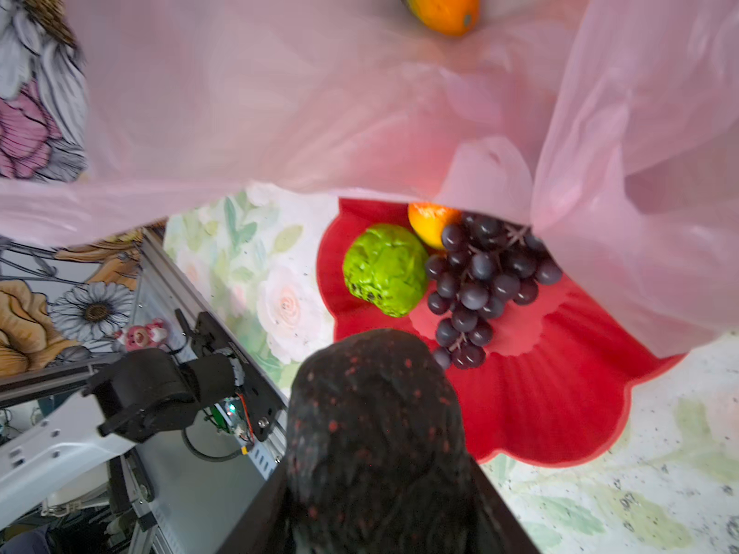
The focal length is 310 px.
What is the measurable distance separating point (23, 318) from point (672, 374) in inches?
31.95

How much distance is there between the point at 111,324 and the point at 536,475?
0.740 meters

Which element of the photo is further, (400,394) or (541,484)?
(541,484)

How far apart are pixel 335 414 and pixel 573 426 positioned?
0.194 m

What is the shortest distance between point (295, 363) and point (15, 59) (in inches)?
17.89

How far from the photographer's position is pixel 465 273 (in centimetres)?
22.4

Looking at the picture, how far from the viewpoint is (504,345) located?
9.62 inches

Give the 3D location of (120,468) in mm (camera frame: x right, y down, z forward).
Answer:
(-505, 364, 626)

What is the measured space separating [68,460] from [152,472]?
0.427 metres

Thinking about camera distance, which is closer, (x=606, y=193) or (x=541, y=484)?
(x=606, y=193)

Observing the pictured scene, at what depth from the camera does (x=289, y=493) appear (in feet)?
0.232

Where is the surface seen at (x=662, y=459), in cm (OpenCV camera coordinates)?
(19.7, 11.4, 19.7)

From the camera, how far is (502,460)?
25.2 centimetres

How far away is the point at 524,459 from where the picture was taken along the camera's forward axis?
0.643 feet

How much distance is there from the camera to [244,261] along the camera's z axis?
42.5cm

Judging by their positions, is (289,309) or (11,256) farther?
(11,256)

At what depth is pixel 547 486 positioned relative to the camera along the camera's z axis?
23.5 cm

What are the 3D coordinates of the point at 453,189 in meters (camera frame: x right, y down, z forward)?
(0.032, -0.031, 0.120)

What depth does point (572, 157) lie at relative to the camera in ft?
0.319

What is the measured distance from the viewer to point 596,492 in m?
0.217

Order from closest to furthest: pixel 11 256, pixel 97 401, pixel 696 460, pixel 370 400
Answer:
pixel 370 400
pixel 696 460
pixel 97 401
pixel 11 256

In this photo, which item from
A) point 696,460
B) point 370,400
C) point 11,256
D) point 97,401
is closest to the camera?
point 370,400

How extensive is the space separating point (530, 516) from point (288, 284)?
1.053ft
